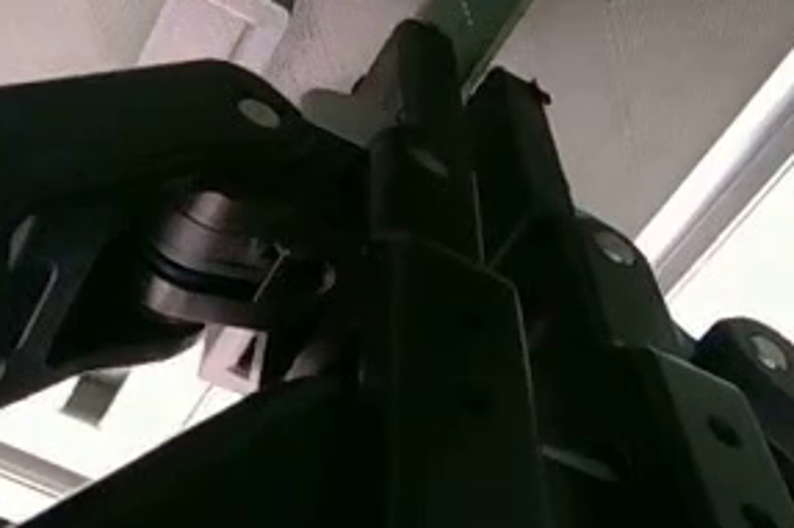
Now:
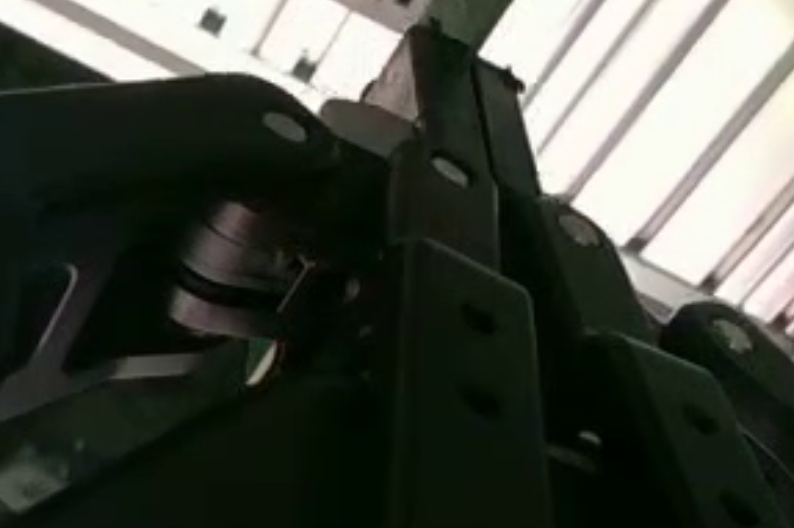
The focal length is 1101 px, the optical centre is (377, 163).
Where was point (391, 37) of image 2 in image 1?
hidden
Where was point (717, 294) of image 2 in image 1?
out of view
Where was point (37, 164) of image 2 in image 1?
on the gripper
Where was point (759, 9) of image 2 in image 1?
out of view
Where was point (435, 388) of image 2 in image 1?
on the gripper
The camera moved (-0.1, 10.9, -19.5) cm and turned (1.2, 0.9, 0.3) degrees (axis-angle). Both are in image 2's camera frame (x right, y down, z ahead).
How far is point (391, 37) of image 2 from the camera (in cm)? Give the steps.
In image 1: hidden, so can't triangulate
Estimated depth ≈ 42.1 cm
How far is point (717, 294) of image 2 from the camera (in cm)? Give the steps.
In image 1: out of view, so can't triangulate
Estimated depth ≈ 47.5 cm
